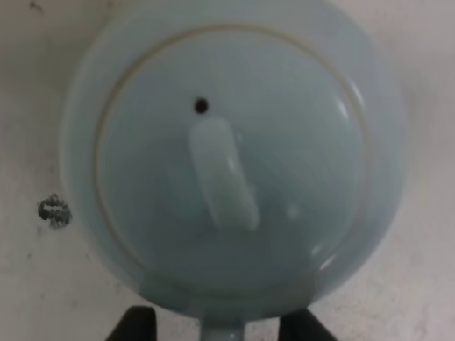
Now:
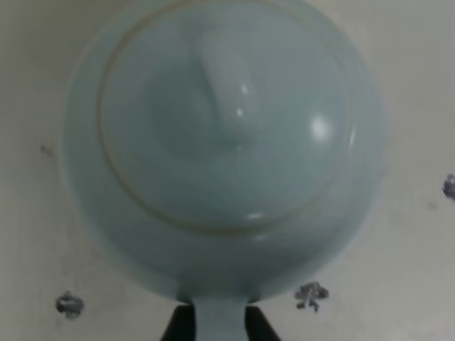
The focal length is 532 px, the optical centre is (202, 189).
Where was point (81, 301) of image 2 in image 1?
[68, 209]
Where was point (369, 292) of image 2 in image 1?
[436, 228]
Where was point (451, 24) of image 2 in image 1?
out of view
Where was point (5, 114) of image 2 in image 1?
out of view
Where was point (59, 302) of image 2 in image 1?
[42, 207]
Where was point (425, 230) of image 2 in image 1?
out of view
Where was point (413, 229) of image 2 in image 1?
out of view
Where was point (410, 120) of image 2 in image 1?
out of view
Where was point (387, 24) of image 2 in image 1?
out of view
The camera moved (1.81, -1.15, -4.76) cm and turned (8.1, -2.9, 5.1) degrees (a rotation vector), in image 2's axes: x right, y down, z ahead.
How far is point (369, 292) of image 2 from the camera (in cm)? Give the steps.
In image 1: (436, 228)
Lens distortion: small
With the camera's turn undone = (436, 228) rotated by (-8.1, 2.9, -5.1) degrees = (480, 283)
Parallax in x = 480 - 369 = 111 px
Pixels from centre = 480 - 202 = 278 px
Depth = (focal length * move right - pixels from centre * move ahead) / parallax = (532 * 1.81 - 278 * (-4.76)) / 111 = (962.92 - (-1323.28)) / 111 = 2286.2 / 111 = 20.6 cm
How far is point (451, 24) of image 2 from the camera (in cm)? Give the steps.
In image 1: out of view, so can't triangulate
Depth: about 19.5 cm
